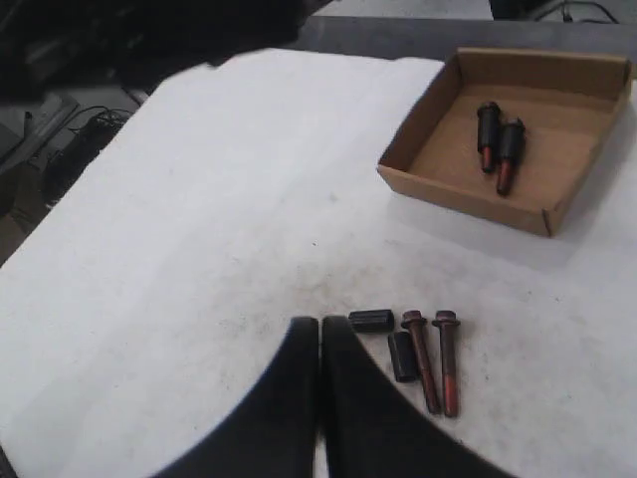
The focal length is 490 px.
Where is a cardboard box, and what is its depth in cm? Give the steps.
Location: (569, 97)
Endpoints: (460, 210), (546, 51)
Apparent size = sqrt((546 - 460)^2 + (210 - 51)^2) = 181 px
True size: about 15.7 cm
Distance = focal length * true size / apparent size = 490 * 15.7 / 181 = 42.5 cm
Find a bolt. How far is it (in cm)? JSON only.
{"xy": [414, 323], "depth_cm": 37.6}
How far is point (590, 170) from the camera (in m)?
0.39
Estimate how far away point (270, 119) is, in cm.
62.6
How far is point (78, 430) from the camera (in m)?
0.49
